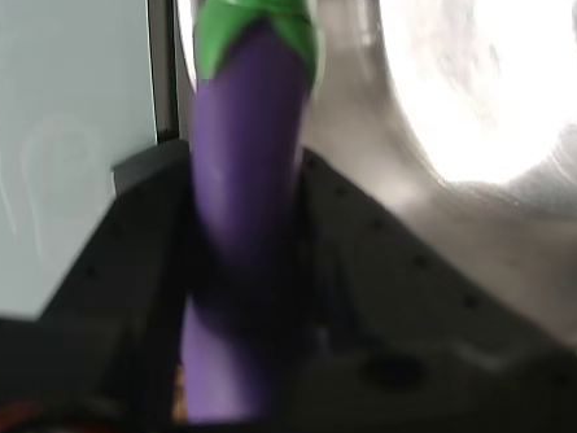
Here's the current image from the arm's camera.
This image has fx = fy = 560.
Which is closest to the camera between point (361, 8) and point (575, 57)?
Point (575, 57).
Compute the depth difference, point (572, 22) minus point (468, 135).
That's about -53mm.
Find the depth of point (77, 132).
It's 430mm away.
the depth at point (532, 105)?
It's roughly 210mm from the lens.
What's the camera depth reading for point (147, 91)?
456mm, roughly.
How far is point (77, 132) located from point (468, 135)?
I'd say 321mm.
